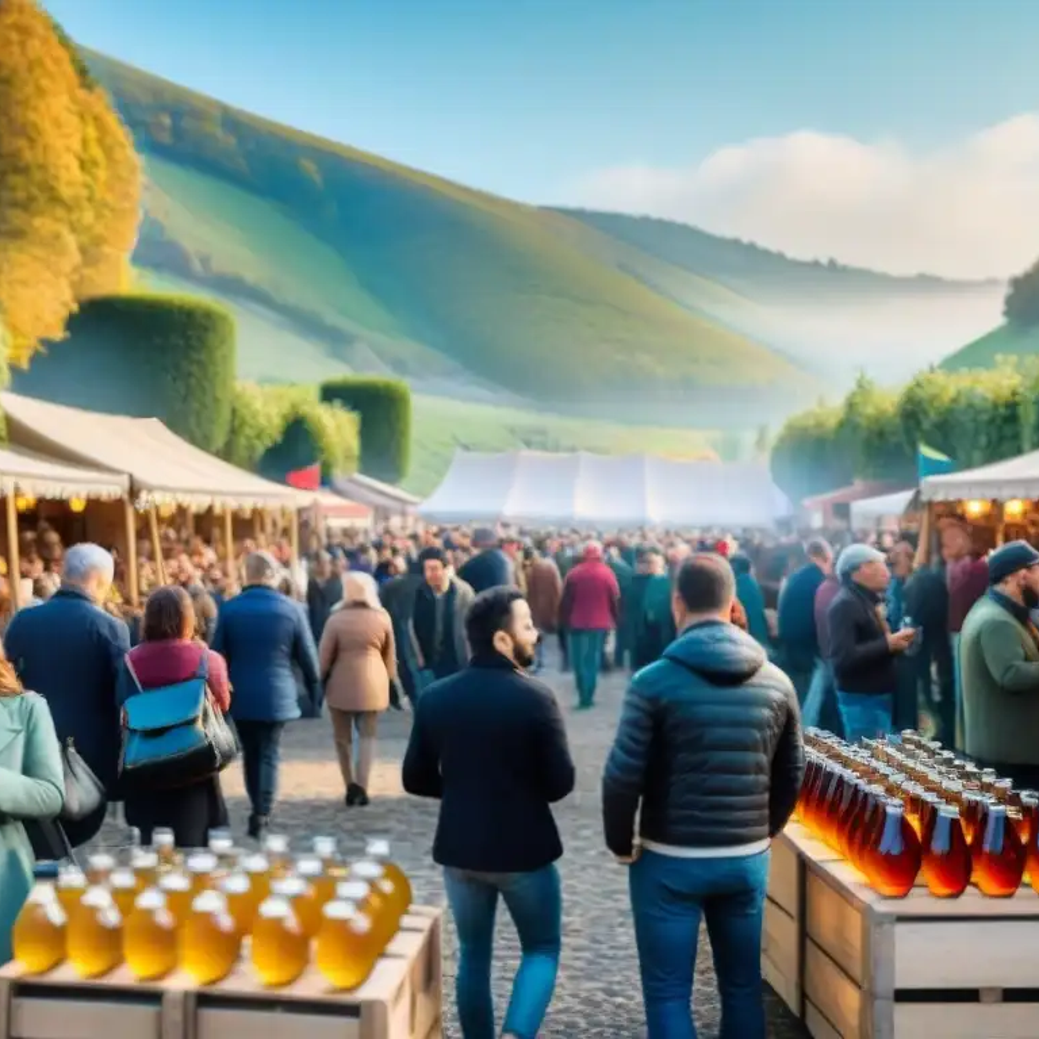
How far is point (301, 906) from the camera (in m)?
3.137
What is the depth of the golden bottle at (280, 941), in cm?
304.3
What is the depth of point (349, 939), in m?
3.035
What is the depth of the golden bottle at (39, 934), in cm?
317.4
